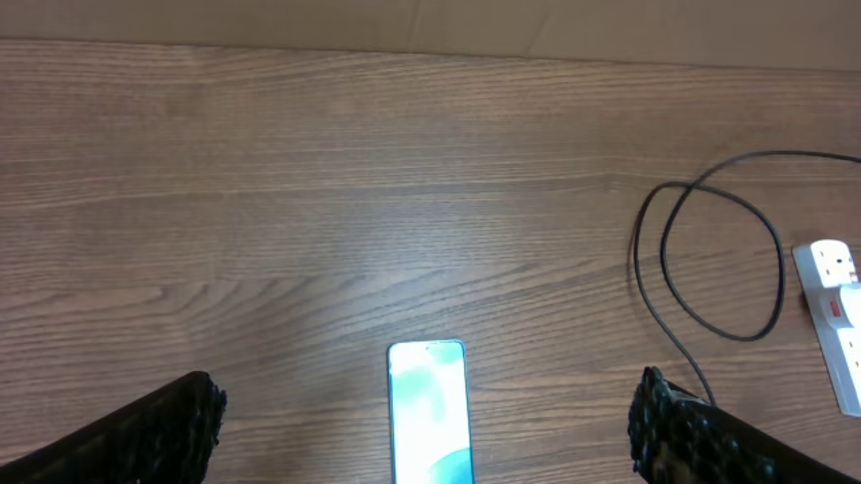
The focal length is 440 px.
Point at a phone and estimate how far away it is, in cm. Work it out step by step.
Position in the image: (431, 417)
Opposite edges: (390, 414), (468, 410)
Size in pixels = sqrt((468 - 390)^2 + (414 - 410)^2) = 78 px
Real size ≈ 7.6 cm
Distance = focal length * real size / size in pixels = 440 * 7.6 / 78 = 42.9 cm
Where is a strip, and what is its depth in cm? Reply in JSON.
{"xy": [833, 348], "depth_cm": 52.1}
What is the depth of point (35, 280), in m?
0.39
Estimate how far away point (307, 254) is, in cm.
43.7
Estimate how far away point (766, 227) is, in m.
0.56
